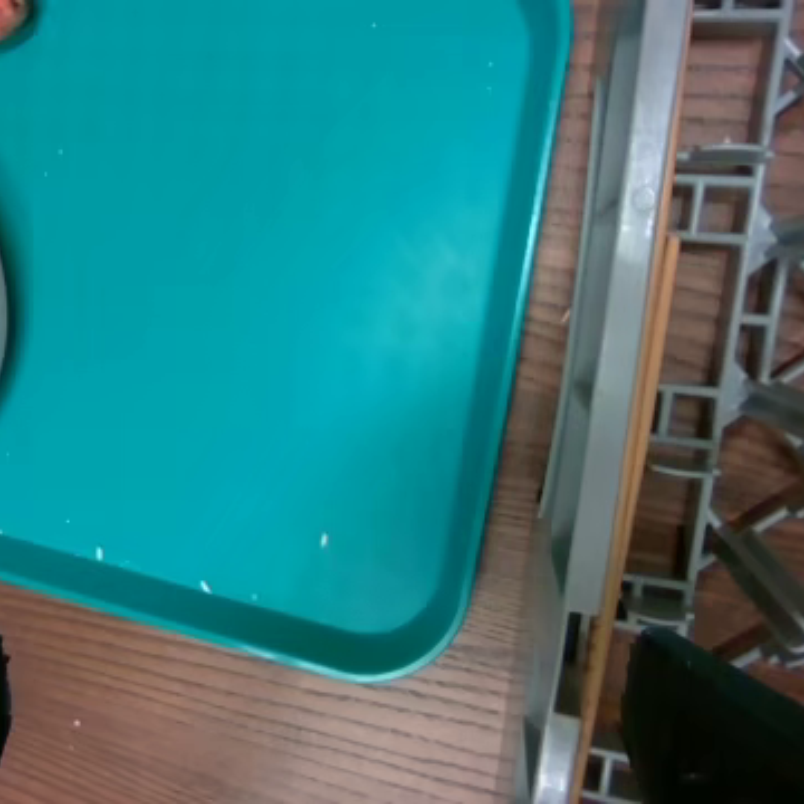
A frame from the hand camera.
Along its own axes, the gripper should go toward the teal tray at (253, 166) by 2.6cm to the left and 3.4cm up.
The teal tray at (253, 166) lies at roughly 30.1cm from the camera.
